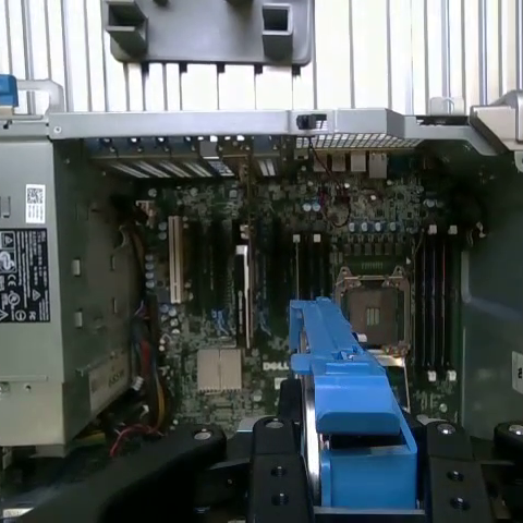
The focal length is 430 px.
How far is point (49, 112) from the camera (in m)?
0.303
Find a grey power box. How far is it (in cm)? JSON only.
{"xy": [47, 262], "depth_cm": 29.0}
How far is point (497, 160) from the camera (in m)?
0.325
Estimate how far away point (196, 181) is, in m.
0.438
